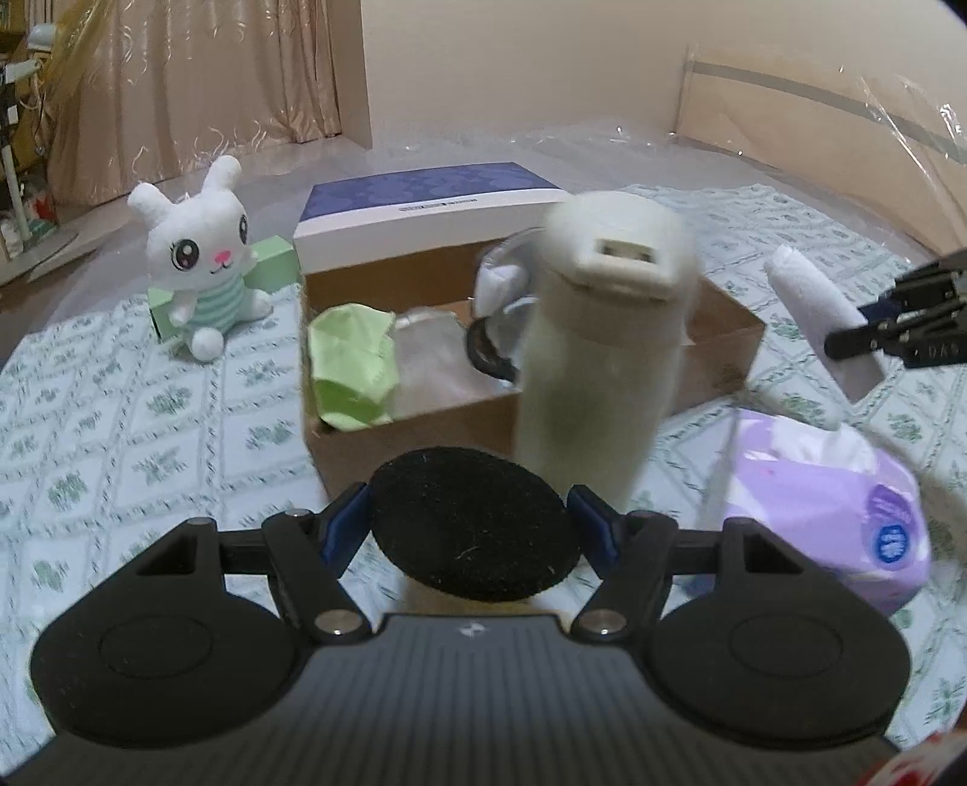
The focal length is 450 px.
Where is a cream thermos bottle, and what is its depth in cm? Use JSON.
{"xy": [619, 260], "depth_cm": 12.9}
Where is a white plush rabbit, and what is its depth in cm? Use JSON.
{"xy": [199, 255], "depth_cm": 34.4}
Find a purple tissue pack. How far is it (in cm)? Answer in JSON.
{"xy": [837, 497], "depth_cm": 15.9}
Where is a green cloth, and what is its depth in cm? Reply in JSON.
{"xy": [350, 345], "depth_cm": 32.2}
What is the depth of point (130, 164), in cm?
135.2
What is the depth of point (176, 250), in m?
0.326
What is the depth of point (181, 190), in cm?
123.0
